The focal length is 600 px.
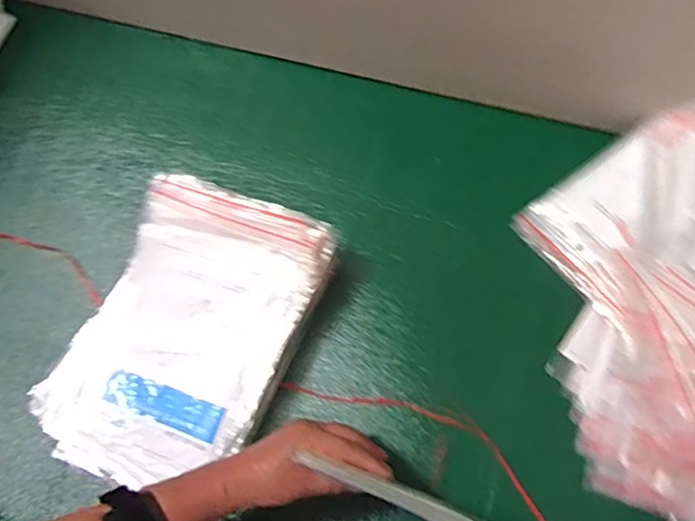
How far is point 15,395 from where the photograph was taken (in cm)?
61.9

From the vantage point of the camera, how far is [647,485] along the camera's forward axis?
20.96 inches

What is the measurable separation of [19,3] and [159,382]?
51.7 cm

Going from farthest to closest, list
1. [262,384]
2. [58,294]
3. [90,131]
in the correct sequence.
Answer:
[90,131] > [58,294] > [262,384]

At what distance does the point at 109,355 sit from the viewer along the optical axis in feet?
1.952

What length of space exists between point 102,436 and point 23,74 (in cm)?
45.3

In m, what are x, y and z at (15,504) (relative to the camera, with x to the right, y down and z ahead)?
(-0.324, 0.237, 0.587)

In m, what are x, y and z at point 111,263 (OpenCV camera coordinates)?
(-0.262, 0.003, 0.668)

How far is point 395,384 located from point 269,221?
20.9cm

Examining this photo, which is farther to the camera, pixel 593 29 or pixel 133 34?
pixel 133 34

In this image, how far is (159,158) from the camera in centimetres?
69.8

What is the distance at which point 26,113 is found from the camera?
2.348 feet

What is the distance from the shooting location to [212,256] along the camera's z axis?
0.590m

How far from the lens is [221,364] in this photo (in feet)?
1.872

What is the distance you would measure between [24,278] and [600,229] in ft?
2.040

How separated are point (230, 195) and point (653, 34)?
18.88 inches

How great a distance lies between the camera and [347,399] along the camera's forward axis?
60.6cm

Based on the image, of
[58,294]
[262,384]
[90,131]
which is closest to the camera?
[262,384]

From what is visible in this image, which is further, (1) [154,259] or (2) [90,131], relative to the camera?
(2) [90,131]

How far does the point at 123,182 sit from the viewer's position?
0.687 metres

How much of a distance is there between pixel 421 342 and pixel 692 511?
27.7 cm

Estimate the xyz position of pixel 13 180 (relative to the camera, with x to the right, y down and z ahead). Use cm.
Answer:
(-38.1, -9.1, 68.7)

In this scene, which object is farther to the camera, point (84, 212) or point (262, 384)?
point (84, 212)
